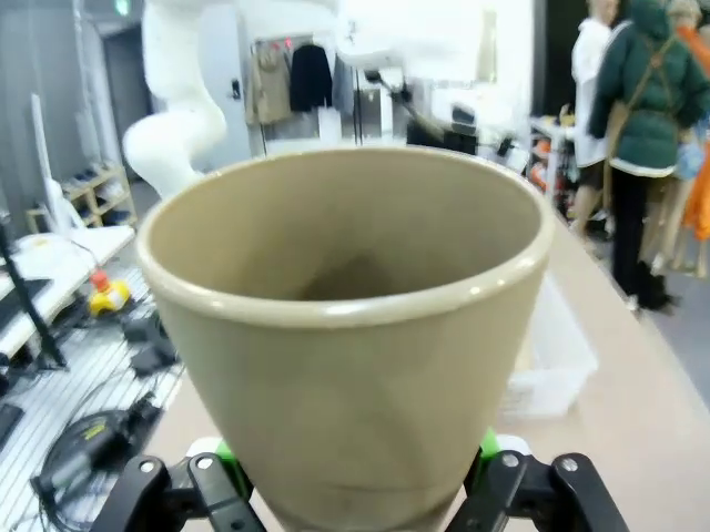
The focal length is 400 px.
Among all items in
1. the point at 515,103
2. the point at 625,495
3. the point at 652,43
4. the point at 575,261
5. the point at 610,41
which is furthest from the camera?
the point at 515,103

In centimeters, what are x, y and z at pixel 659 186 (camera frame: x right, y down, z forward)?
(149.2, -45.5, 153.9)

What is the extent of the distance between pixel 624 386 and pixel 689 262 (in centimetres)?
279.3

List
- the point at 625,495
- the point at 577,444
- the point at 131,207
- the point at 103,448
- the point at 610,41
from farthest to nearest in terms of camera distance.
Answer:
1. the point at 131,207
2. the point at 610,41
3. the point at 103,448
4. the point at 577,444
5. the point at 625,495

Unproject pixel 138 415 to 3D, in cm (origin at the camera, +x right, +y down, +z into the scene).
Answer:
(-33.0, 20.6, 52.2)

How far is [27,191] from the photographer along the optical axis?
218.6cm

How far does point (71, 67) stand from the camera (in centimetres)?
239.5

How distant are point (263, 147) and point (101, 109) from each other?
1742mm

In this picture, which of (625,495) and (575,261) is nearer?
(625,495)

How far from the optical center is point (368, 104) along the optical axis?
360.2cm

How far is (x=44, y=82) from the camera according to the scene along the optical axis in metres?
2.118

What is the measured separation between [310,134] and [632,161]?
3.096 m

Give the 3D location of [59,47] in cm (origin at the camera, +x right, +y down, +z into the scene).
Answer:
(-238.7, -186.6, 217.7)

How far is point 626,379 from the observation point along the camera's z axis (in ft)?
1.254

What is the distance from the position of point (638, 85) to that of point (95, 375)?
2.027m

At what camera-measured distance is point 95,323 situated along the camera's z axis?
0.728 meters

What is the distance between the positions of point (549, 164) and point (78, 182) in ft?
11.437

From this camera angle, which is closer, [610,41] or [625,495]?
[625,495]

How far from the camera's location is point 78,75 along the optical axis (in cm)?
247.5

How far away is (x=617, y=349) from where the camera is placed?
1.390 feet

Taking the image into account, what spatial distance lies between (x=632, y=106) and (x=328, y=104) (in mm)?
2874

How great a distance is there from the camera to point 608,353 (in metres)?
0.423

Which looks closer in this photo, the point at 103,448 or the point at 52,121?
the point at 103,448
